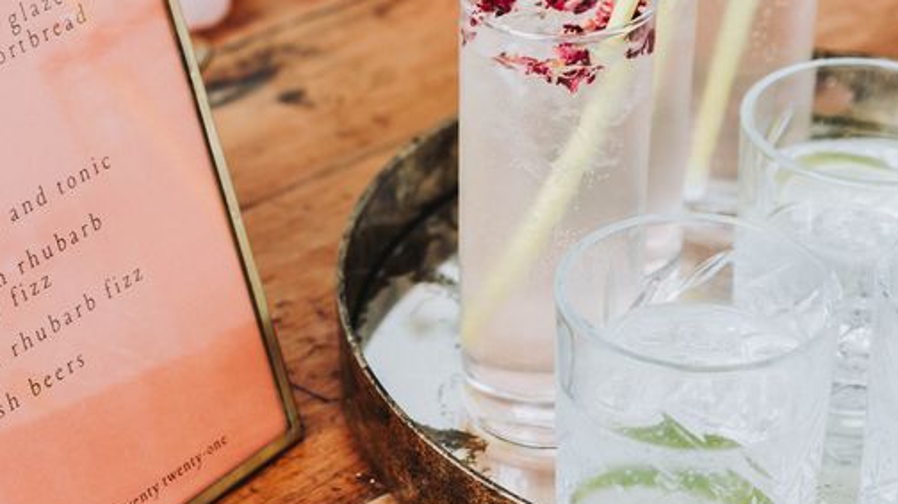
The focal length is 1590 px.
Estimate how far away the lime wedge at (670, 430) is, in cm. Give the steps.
Edges: (619, 427), (734, 448)
Real size ≈ 4.1 cm
Size in the image = √((734 − 619)² + (448 − 427)²) = 117 px
Depth = focal length × real size ÷ size in the image = 1590 × 4.1 ÷ 117 = 55.7 cm
